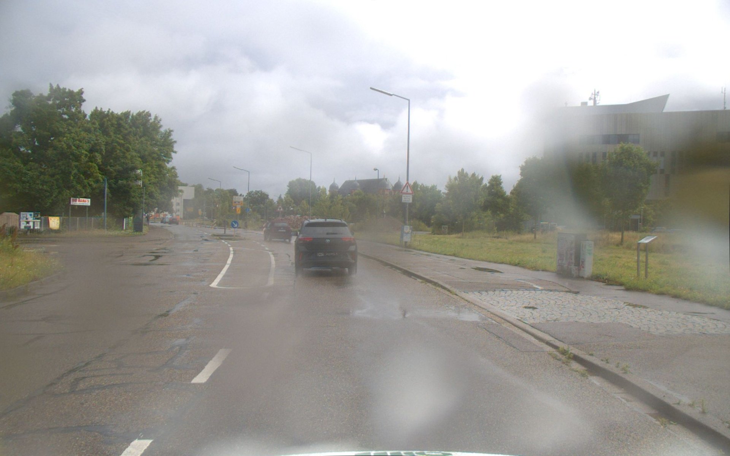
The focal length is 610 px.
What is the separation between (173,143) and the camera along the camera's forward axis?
76580 millimetres

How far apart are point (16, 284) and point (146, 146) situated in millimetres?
57111

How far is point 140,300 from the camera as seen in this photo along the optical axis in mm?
11956

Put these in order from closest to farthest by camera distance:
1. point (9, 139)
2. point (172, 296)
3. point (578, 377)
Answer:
1. point (578, 377)
2. point (172, 296)
3. point (9, 139)

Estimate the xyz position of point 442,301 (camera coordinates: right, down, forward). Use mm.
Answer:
(1401, 1442, 12020)

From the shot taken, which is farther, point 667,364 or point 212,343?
point 212,343

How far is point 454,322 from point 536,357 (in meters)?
2.55

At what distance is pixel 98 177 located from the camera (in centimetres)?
4557

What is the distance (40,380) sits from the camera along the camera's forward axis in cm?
593

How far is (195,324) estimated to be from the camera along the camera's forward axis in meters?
9.33

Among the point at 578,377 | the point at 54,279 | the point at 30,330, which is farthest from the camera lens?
the point at 54,279

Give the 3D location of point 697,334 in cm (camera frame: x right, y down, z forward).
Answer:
(421, 135, 790)

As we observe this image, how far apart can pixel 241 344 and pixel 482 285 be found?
7571 millimetres

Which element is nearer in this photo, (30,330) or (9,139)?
(30,330)

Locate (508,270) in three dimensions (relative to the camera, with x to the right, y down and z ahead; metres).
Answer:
(4.01, 1.28, 17.86)

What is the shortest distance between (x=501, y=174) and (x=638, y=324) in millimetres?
67347

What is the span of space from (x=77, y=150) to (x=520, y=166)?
3403 cm

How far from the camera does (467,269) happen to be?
17897 millimetres

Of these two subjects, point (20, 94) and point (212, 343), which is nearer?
point (212, 343)

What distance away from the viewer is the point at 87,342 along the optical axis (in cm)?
788

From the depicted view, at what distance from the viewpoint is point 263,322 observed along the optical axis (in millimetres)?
9488

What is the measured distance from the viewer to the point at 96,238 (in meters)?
41.3

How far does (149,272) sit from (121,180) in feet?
116
